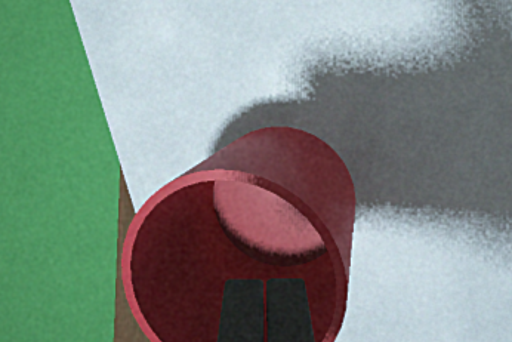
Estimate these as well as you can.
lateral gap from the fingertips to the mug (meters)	left 0.011
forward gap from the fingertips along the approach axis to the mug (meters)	0.108
